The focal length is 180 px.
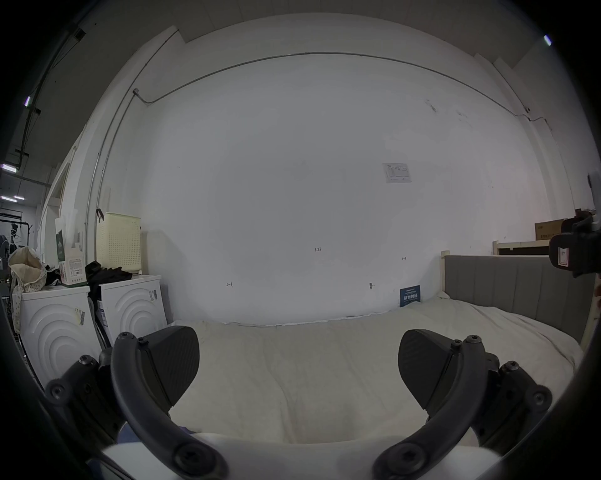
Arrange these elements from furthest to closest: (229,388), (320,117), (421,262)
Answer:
(320,117), (421,262), (229,388)

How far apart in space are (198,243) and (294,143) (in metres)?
1.056

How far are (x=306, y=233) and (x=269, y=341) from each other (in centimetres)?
70.3

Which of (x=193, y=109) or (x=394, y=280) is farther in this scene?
(x=193, y=109)

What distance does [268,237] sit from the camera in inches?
46.97

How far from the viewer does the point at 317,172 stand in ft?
3.933

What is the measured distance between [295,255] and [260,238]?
0.266 meters

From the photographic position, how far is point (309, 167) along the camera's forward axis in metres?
1.204

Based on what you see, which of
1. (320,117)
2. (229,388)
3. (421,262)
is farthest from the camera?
(320,117)

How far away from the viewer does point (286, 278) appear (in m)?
1.168

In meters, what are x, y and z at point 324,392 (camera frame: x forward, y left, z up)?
(0.418, -0.072, -0.472)

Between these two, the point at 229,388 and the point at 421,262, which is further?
the point at 421,262

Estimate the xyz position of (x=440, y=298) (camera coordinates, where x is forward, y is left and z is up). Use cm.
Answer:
(97.3, -99.7, -41.2)

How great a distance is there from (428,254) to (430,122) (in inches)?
50.88

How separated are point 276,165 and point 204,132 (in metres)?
0.833

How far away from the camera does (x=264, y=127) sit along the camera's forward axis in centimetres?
124.0

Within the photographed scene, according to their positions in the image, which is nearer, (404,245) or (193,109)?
(404,245)

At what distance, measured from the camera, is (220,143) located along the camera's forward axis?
1.256m

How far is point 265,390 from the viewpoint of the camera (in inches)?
17.14

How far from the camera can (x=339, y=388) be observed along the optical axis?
1.400 ft

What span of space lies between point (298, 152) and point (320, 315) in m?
1.175

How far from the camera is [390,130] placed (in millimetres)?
1189

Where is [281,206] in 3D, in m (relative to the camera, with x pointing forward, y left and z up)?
(1.199, 0.132, 0.234)
